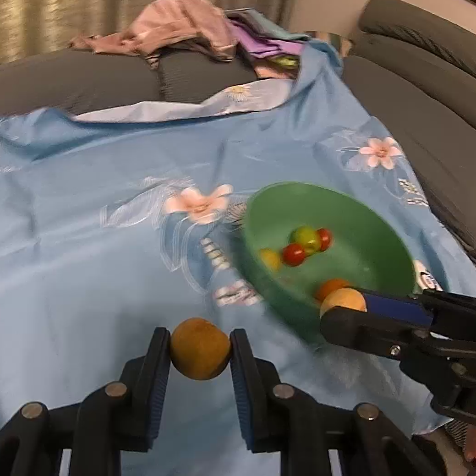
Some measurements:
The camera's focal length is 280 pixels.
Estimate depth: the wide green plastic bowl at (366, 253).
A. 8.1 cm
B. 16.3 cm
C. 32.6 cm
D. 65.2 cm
C
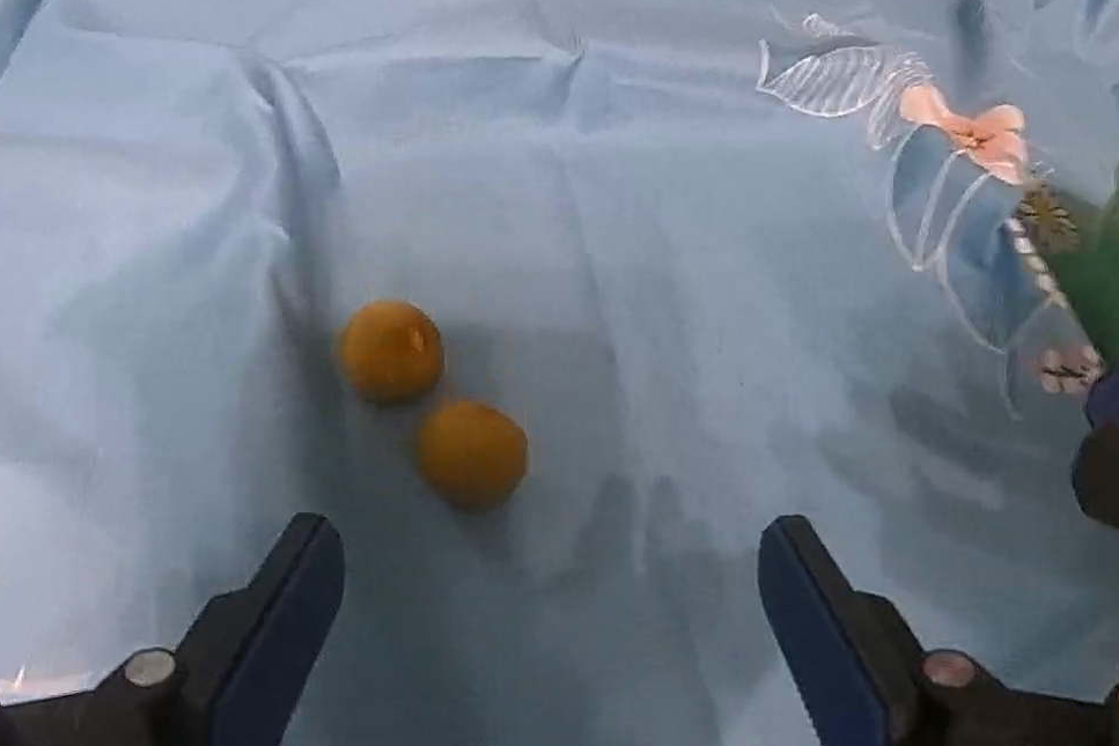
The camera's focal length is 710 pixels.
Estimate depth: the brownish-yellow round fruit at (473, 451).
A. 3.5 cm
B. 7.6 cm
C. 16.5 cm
C
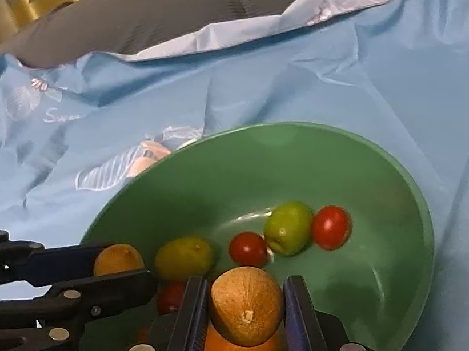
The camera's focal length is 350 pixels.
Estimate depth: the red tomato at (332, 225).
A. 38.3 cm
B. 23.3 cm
B
